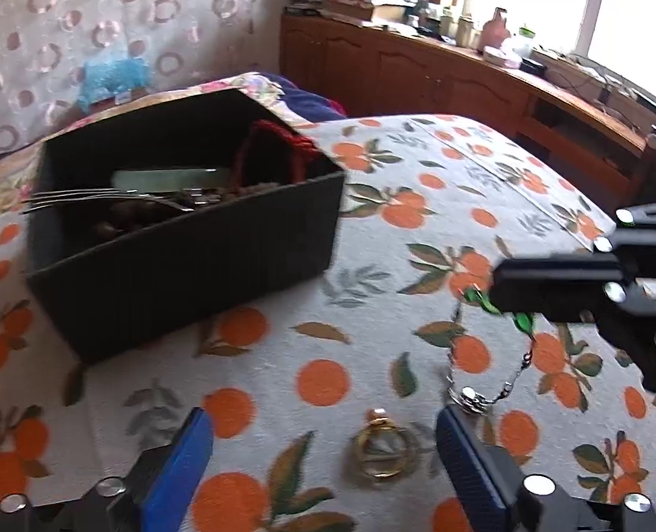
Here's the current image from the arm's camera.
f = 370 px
1. I want to know how far the black open box near (x=182, y=242) is from the camera. Use millimetres. No need to be exact.
around 122 mm
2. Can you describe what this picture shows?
Robot grippers reach over a cloth printed with oranges and leaves, where a ring, a chain with green stones and an open black container of small items sit, with wooden furniture by a window behind.
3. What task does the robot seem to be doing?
Handling jewelry on a table
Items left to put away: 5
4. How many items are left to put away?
There are 5 items left to put away.
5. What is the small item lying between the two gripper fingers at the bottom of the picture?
A gold-colored ring
6. In this picture, how far from the camera is the wooden cabinet near (x=447, y=81)? Use millimetres. No need to be exact.
around 1273 mm
